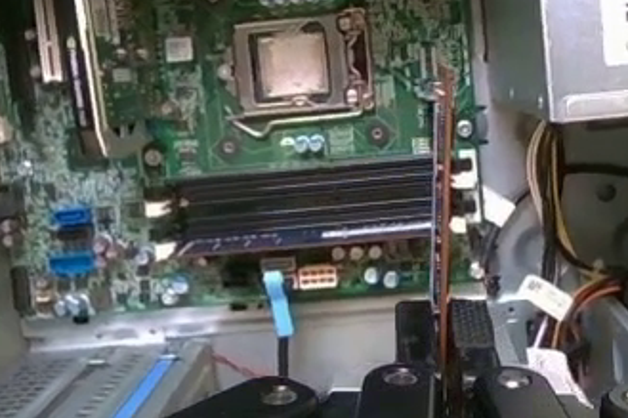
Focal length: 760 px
(1) Is the processor socket too broad to fit between fingers with a 7 cm opening?
Solution: no
(2) If the motherboard at pixel (224,31) had to go to where the processor socket at pixel (300,67) is, what would the move be in the camera's left/right, up/down and forward/back directions? Report lengths in cm. Count left and up and forward as positive.
Solution: [-3.9, -1.8, -0.5]
